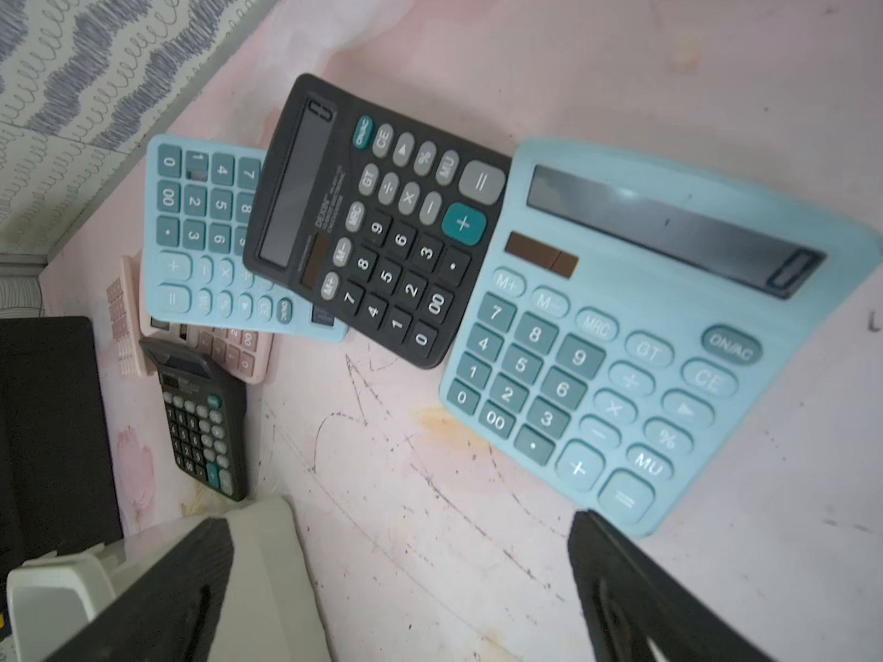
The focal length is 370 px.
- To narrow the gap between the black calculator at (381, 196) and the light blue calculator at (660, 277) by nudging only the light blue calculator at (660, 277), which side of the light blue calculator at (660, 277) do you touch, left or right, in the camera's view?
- right
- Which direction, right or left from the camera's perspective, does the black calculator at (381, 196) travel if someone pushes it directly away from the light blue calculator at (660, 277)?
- left
